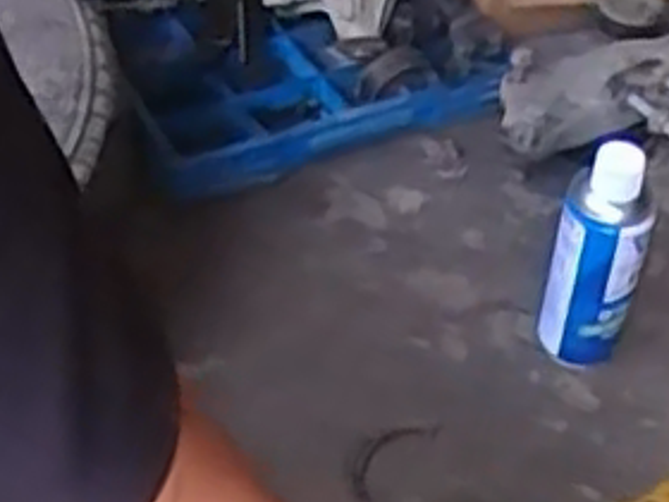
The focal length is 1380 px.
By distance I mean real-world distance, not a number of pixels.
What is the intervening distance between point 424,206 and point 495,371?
0.630 ft

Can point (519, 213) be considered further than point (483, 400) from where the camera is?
Yes

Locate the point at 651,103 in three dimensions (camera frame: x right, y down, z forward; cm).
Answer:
(27.5, -12.7, 118.7)

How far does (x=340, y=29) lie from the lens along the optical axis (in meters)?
1.31

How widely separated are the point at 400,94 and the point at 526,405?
338 mm

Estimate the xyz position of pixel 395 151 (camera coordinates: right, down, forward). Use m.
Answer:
(0.057, -0.092, 1.283)

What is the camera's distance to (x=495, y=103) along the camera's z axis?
1301mm

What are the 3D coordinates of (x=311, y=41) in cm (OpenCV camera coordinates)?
(-2.2, -20.4, 133.8)

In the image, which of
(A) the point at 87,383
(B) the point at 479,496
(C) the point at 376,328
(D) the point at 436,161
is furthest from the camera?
(D) the point at 436,161

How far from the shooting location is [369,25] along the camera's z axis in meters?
1.29

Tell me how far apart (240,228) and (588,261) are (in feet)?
1.10

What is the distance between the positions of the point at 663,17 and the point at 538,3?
0.14m

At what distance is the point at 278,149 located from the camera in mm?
1215

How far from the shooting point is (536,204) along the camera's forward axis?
1.22m

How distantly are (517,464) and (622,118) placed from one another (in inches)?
13.48

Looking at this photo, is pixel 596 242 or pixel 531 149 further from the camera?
pixel 531 149

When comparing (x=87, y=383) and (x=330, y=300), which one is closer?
(x=87, y=383)

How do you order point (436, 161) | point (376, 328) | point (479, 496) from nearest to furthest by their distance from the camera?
point (479, 496) → point (376, 328) → point (436, 161)

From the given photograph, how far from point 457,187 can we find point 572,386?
236 millimetres

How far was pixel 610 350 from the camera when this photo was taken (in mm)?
1077

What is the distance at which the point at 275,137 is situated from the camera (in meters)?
1.21

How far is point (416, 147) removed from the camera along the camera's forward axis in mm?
1288

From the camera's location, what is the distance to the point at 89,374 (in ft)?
1.11
